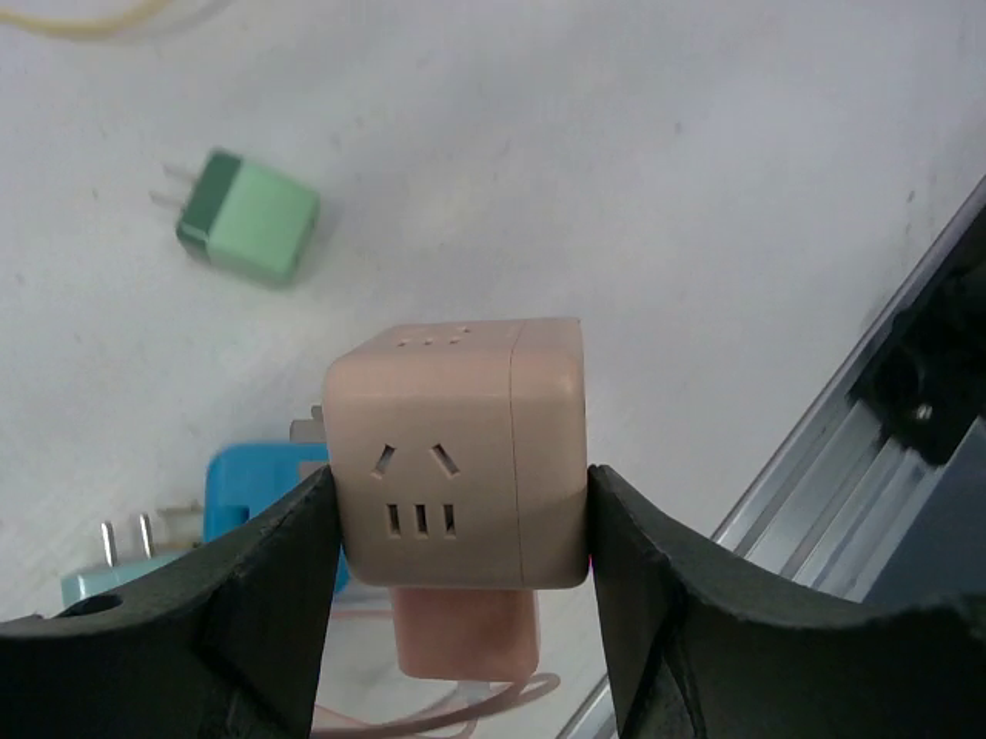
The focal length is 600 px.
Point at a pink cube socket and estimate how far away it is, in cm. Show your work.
Pixel: (455, 445)
Endpoints: (330, 461), (586, 453)
Size in pixels = sqrt((586 - 330)**2 + (461 - 453)**2) = 256 px
Actual size ~ 5.5 cm
Depth = focal length * actual size / size in pixels = 600 * 5.5 / 256 = 12.9 cm
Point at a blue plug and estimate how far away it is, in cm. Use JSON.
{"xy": [256, 491], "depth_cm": 23.5}
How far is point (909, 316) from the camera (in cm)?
35.3
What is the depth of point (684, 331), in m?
0.318
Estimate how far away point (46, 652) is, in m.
0.050
